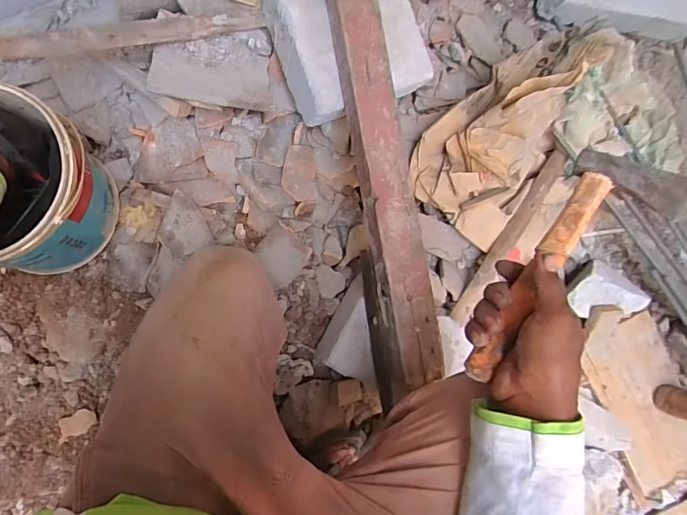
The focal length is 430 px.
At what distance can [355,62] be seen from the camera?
559mm

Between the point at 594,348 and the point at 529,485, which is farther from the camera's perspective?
the point at 594,348

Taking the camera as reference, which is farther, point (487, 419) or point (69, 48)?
point (69, 48)

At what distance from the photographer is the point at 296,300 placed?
2.265 feet

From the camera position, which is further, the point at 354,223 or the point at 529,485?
the point at 354,223

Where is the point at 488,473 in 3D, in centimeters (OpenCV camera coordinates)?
(10.8, 16.7, 36.5)

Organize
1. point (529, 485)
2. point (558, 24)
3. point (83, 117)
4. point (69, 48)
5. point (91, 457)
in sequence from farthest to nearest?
point (558, 24)
point (83, 117)
point (69, 48)
point (91, 457)
point (529, 485)

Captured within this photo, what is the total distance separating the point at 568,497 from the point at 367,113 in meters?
0.439

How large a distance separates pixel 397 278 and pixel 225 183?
0.952 ft

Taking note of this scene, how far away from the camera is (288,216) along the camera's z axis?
0.682 m

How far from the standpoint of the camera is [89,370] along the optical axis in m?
0.555

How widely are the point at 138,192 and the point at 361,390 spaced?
1.605ft

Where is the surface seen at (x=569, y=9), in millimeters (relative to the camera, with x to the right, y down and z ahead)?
(414, -467, 859)

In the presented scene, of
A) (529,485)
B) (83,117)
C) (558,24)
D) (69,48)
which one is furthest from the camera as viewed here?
(558,24)

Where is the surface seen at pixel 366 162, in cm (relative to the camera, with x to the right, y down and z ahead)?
(2.5, -12.5, 57.0)

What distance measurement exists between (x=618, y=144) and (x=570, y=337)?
2.120ft

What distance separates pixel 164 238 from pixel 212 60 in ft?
0.877

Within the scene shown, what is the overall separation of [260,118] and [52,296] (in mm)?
393

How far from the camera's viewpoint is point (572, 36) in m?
0.674

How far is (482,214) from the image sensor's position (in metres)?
0.802

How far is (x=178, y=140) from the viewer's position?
0.606 m

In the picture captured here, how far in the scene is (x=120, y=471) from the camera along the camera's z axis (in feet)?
1.261

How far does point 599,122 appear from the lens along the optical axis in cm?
84.7
